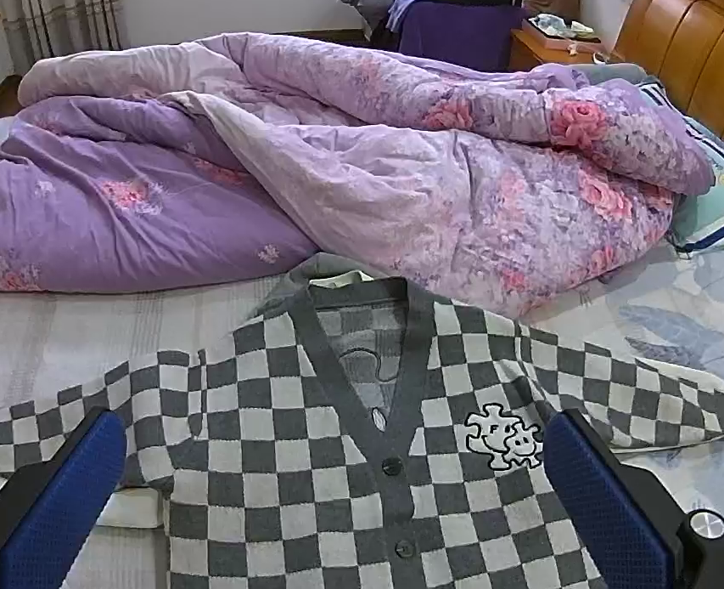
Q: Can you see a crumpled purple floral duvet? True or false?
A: True.
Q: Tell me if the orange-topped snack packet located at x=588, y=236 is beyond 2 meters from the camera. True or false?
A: There isn't an orange-topped snack packet in this view.
